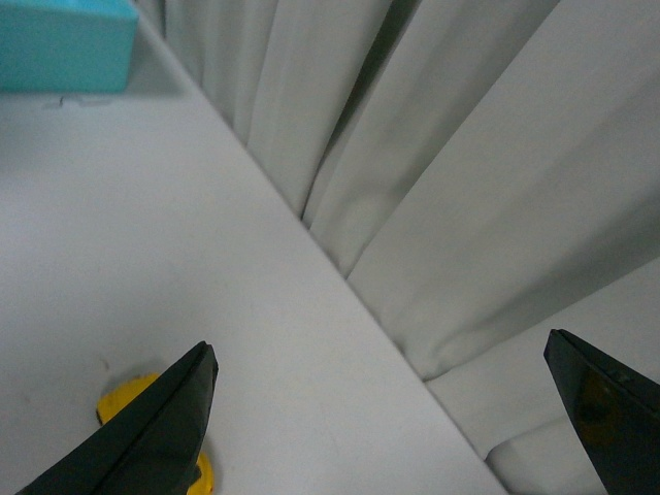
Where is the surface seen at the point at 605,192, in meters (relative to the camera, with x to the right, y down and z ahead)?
(0.159, -0.035, 0.235)

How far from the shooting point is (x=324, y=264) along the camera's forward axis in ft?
1.63

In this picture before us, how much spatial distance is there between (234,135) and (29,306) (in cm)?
33.7

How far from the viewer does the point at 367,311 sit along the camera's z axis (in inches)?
18.39

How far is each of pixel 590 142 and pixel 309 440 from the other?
0.31 m

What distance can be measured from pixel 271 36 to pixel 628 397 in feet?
1.46

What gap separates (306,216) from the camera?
0.50m

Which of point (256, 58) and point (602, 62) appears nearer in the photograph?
point (602, 62)

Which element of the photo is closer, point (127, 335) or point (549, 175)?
point (549, 175)

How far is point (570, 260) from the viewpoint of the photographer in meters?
0.27

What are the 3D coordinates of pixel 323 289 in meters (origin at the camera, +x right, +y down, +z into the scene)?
(-0.008, 0.042, 0.473)

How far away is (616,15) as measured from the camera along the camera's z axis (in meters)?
0.20

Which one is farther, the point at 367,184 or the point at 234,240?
the point at 234,240

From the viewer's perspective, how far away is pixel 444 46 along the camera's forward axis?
28.6 cm

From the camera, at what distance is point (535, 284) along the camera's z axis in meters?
0.29

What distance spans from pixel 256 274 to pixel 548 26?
1.107ft

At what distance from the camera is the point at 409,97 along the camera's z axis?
31.9cm
